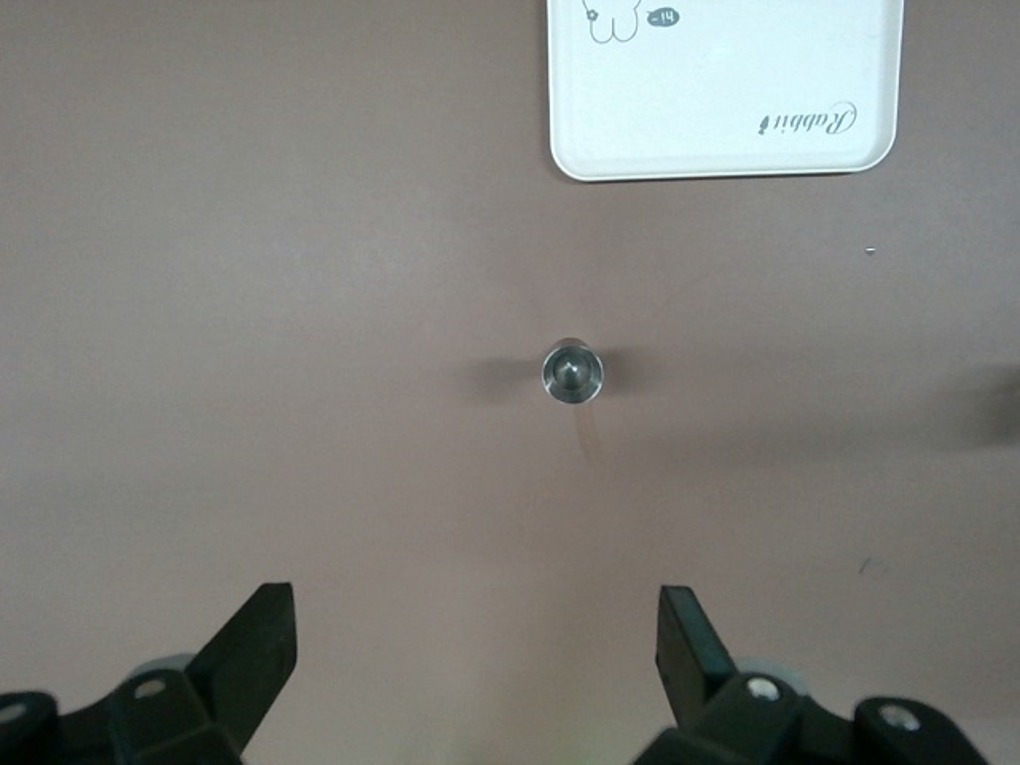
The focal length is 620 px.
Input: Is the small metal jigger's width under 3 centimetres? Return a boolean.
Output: false
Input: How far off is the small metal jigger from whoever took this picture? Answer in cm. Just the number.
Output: 58.4
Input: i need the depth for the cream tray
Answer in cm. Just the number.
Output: 55.8
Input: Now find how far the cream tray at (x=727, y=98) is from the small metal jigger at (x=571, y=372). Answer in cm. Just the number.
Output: 28.7
